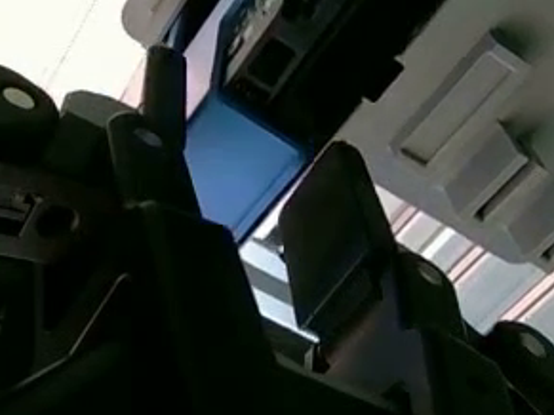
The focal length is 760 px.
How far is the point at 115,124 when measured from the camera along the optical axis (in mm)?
114

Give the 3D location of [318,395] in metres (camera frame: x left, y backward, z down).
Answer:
(-0.005, -0.088, 0.022)

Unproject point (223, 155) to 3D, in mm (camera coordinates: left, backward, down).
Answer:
(10, -138, -10)

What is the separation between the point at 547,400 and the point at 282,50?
0.069 m

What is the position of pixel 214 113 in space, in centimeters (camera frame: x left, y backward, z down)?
(1.1, -13.3, -1.7)

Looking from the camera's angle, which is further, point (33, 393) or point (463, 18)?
point (463, 18)

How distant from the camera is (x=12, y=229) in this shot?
4.07 inches

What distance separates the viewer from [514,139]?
299 mm

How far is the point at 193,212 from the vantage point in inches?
4.06

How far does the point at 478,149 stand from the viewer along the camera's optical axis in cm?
30.4

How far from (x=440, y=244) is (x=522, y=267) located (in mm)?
41

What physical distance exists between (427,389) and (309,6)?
0.066 meters

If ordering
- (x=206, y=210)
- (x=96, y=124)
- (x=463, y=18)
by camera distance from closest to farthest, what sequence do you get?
(x=96, y=124) < (x=206, y=210) < (x=463, y=18)

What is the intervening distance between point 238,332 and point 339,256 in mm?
52

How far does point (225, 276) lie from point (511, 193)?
0.231m

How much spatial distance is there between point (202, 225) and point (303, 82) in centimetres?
4.7

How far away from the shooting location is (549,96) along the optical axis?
30.1 centimetres

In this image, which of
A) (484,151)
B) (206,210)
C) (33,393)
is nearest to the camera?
(33,393)

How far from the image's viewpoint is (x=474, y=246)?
0.348m

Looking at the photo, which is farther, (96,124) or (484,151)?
(484,151)

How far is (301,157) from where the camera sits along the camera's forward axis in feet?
0.455

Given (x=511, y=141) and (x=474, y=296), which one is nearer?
(x=511, y=141)

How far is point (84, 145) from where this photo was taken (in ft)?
0.368
